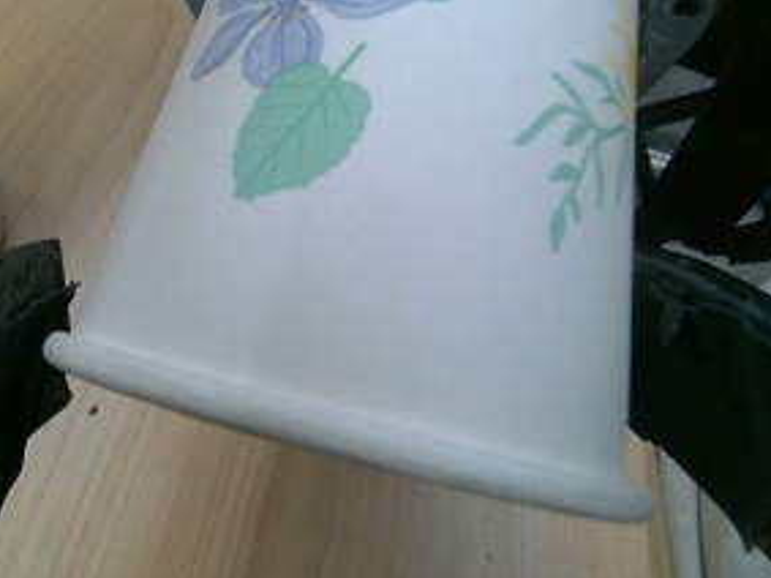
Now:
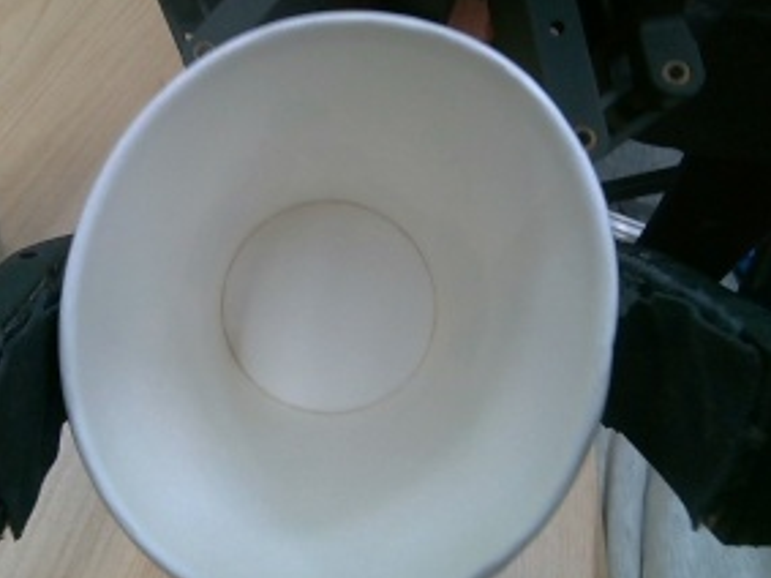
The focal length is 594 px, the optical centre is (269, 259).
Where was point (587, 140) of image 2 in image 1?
moved
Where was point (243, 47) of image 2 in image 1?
moved
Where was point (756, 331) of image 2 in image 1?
on the gripper
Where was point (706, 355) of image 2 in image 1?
on the gripper
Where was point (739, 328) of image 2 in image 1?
on the gripper
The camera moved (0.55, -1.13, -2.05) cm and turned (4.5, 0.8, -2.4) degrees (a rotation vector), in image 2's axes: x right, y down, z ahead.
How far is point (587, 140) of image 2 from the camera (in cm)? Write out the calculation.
Match in image 1: it moved, so can't triangulate
Estimated depth: about 12.0 cm
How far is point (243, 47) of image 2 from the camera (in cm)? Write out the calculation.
Match in image 1: it moved, so can't triangulate
Estimated depth: about 7.6 cm
